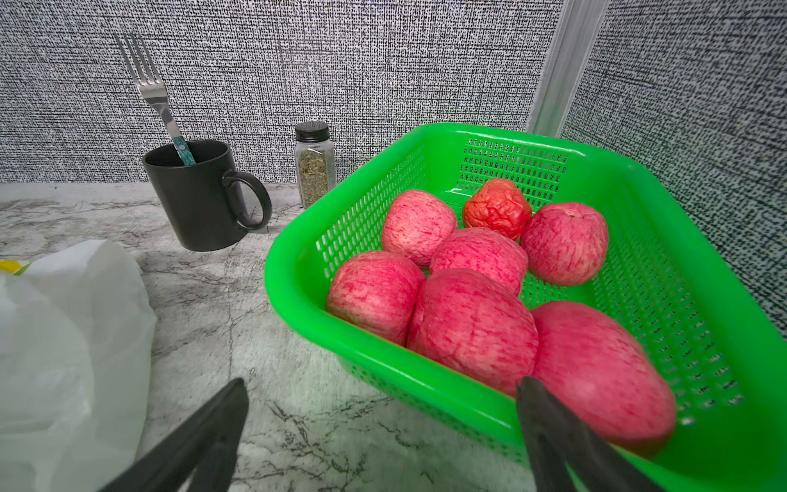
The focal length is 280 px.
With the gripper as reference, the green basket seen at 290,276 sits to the left.
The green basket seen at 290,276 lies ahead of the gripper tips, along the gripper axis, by seven centimetres.
